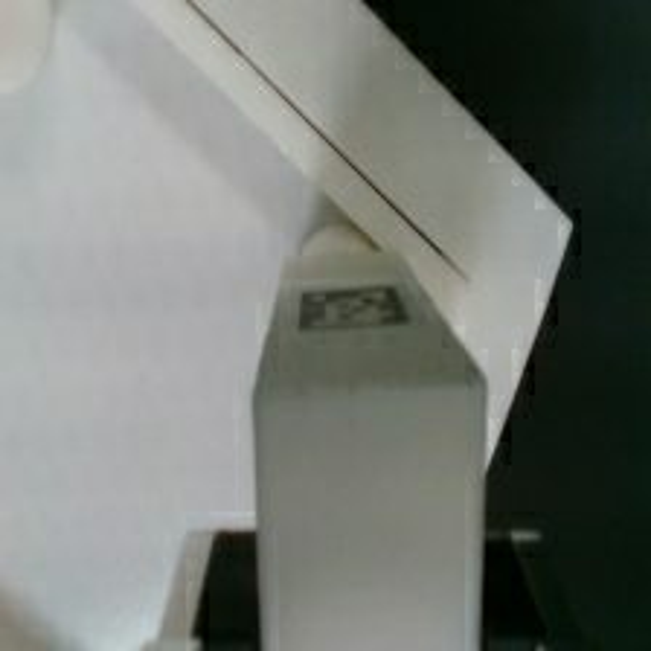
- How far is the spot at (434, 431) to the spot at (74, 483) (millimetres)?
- Approximately 136 mm.
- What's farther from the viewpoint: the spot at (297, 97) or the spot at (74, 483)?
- The spot at (74, 483).
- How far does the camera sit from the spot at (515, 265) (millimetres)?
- Approximately 124 mm.
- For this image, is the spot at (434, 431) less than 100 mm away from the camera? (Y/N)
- Y.
